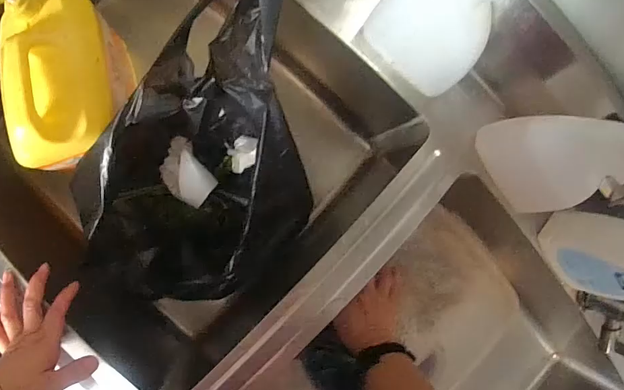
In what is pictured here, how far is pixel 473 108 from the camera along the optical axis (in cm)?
41.0

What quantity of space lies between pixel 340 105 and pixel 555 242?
1.147 ft

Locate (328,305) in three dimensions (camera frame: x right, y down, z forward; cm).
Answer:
(1.7, 10.7, 39.1)

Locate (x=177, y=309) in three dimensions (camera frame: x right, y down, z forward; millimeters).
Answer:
(-205, 177, 600)

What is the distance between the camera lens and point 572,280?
1.274 ft

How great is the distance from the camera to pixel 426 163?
1.345 ft

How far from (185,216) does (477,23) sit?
0.45 meters

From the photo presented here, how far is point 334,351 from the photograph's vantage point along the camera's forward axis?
22.55 inches

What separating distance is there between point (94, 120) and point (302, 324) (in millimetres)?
294

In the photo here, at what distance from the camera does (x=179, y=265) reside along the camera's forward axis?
50.6 cm

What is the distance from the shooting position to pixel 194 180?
21.08 inches

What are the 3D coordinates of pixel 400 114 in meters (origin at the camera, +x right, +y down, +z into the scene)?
(0.130, -0.118, 0.592)

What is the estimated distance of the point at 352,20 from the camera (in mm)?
394

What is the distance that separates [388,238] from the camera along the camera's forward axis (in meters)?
0.40

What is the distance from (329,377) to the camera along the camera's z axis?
587 mm
